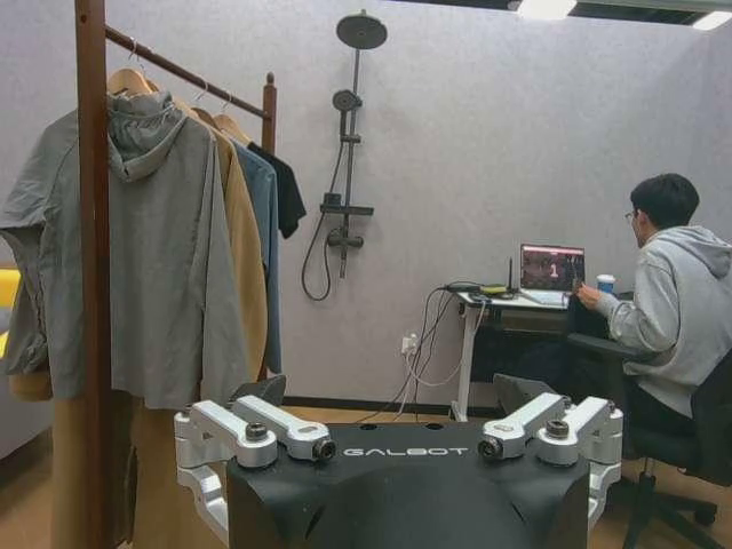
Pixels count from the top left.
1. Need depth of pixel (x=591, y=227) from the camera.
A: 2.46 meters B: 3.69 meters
A
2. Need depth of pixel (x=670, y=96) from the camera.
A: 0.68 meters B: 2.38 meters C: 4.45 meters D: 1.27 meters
B
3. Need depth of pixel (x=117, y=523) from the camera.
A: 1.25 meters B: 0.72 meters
A
